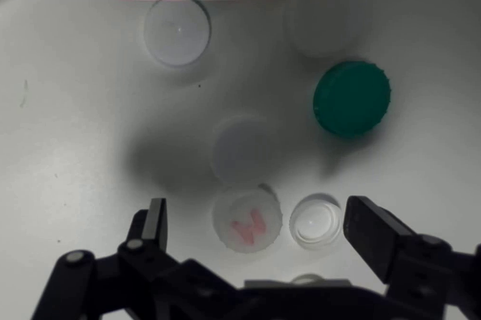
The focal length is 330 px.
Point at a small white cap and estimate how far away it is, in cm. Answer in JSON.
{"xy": [315, 224], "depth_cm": 20.0}
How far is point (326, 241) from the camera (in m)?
0.204
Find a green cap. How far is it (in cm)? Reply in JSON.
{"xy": [353, 88], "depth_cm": 17.3}
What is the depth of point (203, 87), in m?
0.169
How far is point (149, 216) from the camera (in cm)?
13.7
